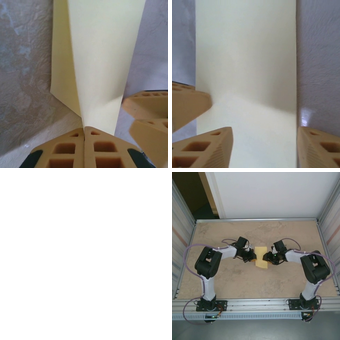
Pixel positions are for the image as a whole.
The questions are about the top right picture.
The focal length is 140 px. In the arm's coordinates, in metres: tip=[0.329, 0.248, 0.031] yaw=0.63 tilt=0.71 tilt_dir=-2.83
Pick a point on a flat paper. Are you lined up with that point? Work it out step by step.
Flat paper: at (245, 63)
Spot straight below the gripper: (280, 121)
Offset right in the image ≈ -0.034 m
Offset up in the image ≈ 0.043 m
Image right, in the arm's axes = (cos(yaw), sin(yaw)) = (cos(0.63), sin(0.63)) = (0.808, 0.589)
Image up, in the arm's axes = (-sin(yaw), cos(yaw)) = (-0.589, 0.808)
Move = offset right × image right + offset up × image up = -0.034 × (0.808, 0.589) + 0.043 × (-0.589, 0.808) = (-0.053, 0.015) m
New position = tip + move = (0.329, 0.248) + (-0.053, 0.015) = (0.276, 0.263) m
Length of the move = √((-0.053)² + 0.015²) = 0.055 m
Lined up (within 0.02 m)? 0.055 ≥ 0.02, so no
